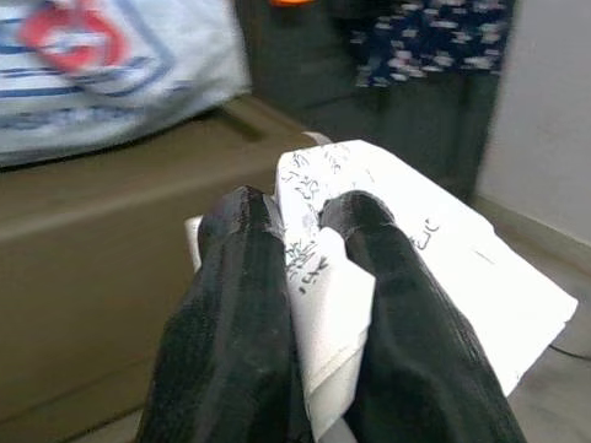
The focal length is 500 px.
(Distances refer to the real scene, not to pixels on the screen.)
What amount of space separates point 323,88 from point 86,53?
2.252 ft

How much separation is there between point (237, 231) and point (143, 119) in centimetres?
35.9

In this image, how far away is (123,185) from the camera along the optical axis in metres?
0.331

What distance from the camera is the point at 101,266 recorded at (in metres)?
0.312

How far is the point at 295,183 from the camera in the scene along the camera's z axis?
0.336 feet

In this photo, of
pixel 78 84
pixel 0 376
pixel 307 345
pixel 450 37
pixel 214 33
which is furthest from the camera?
pixel 450 37

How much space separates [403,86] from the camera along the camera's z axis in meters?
1.136

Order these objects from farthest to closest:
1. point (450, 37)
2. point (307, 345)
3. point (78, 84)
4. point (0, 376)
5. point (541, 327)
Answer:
point (450, 37), point (78, 84), point (0, 376), point (541, 327), point (307, 345)

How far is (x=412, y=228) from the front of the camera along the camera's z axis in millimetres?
105

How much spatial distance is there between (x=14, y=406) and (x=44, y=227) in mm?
116

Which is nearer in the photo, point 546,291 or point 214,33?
point 546,291

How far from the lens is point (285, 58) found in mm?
903

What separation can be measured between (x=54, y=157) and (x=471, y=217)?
36.6 cm

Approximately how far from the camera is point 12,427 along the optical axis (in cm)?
31.0

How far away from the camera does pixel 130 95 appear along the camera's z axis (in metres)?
0.376

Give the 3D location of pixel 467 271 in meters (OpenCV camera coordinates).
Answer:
(0.033, 0.009, 0.098)

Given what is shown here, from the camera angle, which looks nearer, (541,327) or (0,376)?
(541,327)

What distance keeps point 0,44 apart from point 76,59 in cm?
5.6

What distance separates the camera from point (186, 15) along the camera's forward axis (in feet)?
1.359

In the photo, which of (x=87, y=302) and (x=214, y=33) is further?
(x=214, y=33)

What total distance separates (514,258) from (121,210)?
0.858ft

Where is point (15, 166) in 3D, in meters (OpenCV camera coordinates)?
(-0.227, -0.045, 0.386)

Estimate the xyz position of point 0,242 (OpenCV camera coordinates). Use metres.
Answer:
(-0.172, 0.012, 0.280)
